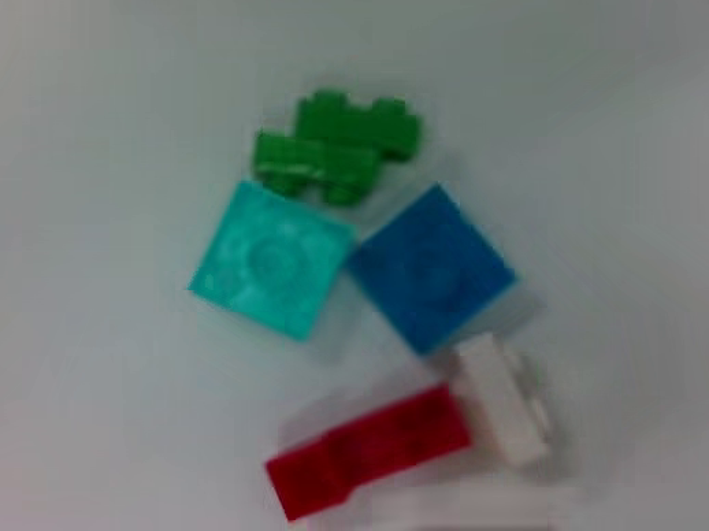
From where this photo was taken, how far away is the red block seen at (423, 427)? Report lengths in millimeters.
I'd say 199 millimeters.

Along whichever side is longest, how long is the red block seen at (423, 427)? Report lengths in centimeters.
Estimated 4.7 centimeters.

